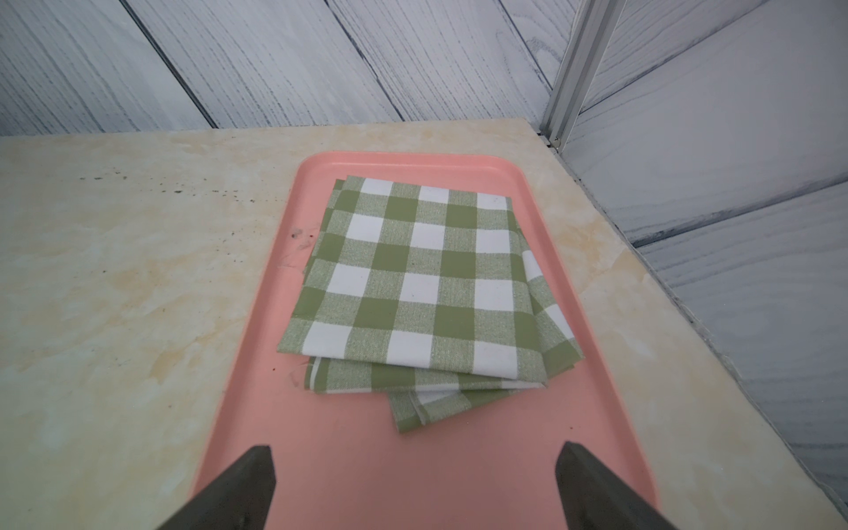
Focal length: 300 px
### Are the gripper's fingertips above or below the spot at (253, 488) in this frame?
In the frame, the gripper's fingertips are above the spot at (253, 488).

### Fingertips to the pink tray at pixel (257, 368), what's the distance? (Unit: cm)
The fingertips are 12.5 centimetres from the pink tray at pixel (257, 368).

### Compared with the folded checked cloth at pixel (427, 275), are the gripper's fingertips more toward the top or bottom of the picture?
The gripper's fingertips are nearer the bottom of the picture than the folded checked cloth at pixel (427, 275).

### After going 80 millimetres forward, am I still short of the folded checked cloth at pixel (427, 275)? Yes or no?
Yes.

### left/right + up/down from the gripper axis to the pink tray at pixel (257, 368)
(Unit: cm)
To center the pink tray at pixel (257, 368) on the tool axis, the gripper moves 9.6 centimetres left and 3.5 centimetres down.

